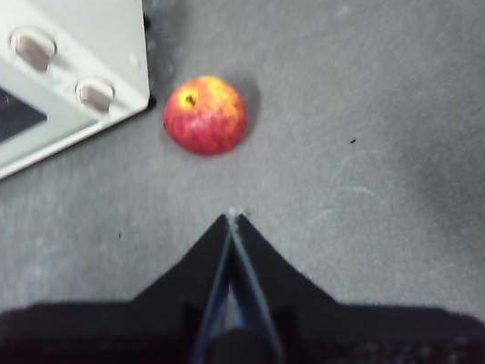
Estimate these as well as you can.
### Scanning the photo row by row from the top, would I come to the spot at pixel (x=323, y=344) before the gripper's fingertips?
no

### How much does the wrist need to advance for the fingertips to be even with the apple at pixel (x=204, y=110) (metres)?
0.235 m

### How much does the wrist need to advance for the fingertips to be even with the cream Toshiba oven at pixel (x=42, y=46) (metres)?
0.241 m

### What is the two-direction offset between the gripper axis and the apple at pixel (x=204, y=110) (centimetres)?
left: 2.5 cm / down: 3.0 cm

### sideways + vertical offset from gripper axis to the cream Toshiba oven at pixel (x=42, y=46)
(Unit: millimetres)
left: 162 mm / up: 25 mm

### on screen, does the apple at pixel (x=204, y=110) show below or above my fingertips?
above

